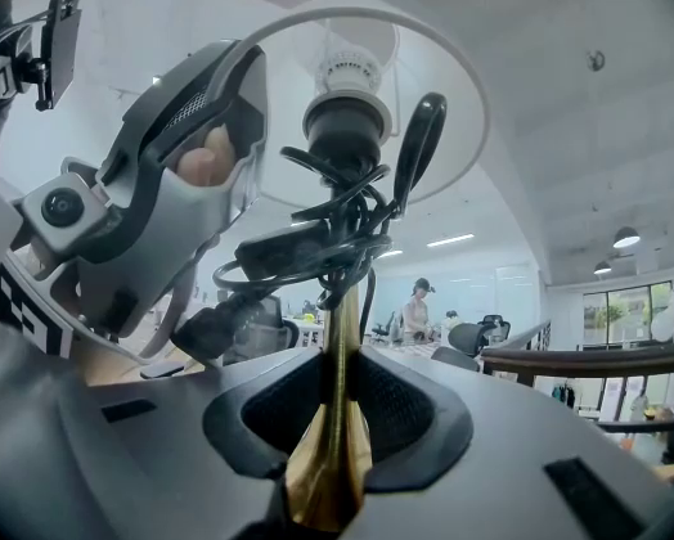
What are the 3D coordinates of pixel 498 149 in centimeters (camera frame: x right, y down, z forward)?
(107.7, -77.7, 92.0)

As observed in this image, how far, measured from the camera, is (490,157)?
100.2cm

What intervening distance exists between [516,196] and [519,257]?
3681 mm

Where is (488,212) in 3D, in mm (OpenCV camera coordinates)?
(3565, -1288, 3764)

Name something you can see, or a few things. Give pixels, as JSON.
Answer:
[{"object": "bulb socket", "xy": [345, 117]}]

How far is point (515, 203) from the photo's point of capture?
1.406m

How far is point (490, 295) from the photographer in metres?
3.991

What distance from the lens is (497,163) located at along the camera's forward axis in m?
1.038

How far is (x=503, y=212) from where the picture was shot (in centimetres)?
350.2

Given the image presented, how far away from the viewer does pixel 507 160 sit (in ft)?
3.194

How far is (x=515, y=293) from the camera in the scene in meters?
3.532

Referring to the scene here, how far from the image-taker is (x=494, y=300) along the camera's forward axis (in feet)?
12.729

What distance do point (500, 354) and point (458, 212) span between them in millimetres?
4825
